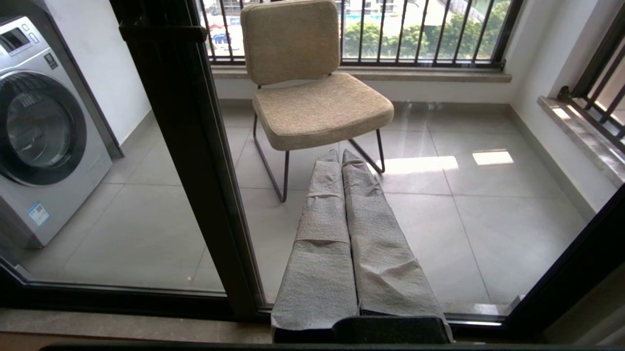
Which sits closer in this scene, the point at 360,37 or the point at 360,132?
the point at 360,132

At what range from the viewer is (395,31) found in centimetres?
191.8

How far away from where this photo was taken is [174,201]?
158.0cm

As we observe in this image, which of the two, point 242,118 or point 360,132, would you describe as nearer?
point 360,132

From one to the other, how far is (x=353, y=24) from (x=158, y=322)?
1832 millimetres

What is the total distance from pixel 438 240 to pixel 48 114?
174.5cm

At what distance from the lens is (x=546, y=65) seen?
5.699 ft

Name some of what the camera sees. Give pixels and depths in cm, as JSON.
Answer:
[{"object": "chair", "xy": [313, 97], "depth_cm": 156.3}, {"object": "washing machine", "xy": [44, 132], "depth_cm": 131.5}]

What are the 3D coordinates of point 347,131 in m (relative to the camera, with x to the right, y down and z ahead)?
(0.144, -0.230, 1.389)

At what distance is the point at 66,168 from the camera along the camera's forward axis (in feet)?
4.630

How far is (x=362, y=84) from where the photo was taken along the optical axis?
1.628 m

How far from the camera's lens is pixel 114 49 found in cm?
172.2

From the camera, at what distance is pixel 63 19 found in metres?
1.407

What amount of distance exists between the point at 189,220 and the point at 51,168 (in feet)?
1.978

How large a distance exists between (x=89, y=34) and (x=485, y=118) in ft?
7.382

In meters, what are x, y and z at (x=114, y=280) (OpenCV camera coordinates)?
(-0.804, 0.386, 1.276)

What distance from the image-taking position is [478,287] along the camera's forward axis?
48.21 inches
